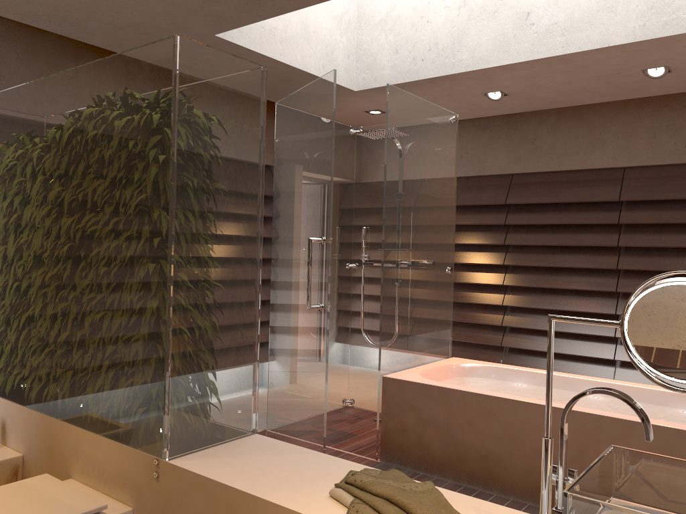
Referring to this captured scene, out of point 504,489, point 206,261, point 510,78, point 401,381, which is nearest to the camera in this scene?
point 206,261

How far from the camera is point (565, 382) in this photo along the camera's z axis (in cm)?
361

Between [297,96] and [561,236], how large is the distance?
2843 mm

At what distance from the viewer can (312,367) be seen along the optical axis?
11.0 feet

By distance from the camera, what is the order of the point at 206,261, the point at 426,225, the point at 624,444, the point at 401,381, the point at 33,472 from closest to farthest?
the point at 206,261 < the point at 33,472 < the point at 624,444 < the point at 401,381 < the point at 426,225

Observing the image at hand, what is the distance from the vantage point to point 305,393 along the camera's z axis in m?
3.45

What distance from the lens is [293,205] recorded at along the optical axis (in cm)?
366

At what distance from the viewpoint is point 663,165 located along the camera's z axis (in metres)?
4.87

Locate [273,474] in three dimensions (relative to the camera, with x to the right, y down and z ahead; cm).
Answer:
(-19, 59, 160)

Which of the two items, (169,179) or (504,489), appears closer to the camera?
(169,179)

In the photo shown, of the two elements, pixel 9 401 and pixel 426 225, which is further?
pixel 426 225

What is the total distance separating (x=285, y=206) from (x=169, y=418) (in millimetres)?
2258

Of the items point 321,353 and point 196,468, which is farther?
point 321,353

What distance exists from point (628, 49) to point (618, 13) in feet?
0.72

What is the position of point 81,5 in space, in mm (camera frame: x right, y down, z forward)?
(-1404, -1354, 3189)

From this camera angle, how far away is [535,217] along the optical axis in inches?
212

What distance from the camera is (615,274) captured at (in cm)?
501

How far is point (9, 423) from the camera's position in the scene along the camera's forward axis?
2256mm

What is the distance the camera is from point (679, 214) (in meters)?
4.68

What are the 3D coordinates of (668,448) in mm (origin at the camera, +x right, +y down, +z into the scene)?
(1401, 822, 2554)

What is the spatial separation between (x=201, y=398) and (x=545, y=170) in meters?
4.42

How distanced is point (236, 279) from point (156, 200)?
1.12 feet

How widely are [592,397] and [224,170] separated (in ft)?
8.70
